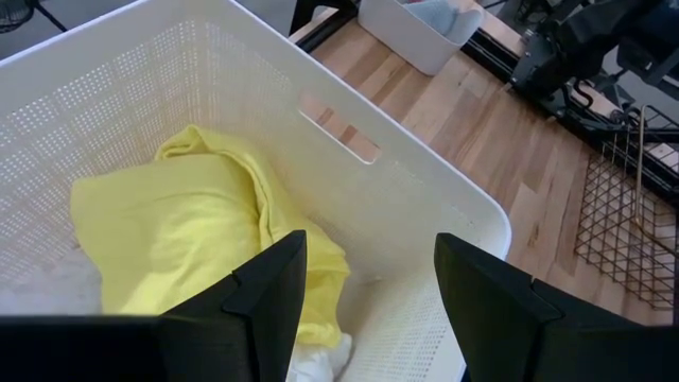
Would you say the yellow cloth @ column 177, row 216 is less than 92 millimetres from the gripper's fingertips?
no
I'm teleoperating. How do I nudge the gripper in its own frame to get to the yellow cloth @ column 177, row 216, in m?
It's 0.129 metres to the left, 0.044 metres down and 0.129 metres forward in the gripper's frame.
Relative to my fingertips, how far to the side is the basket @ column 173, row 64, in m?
Estimate: 0.150 metres to the left.
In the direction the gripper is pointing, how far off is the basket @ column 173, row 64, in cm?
Something like 20.4 centimetres.
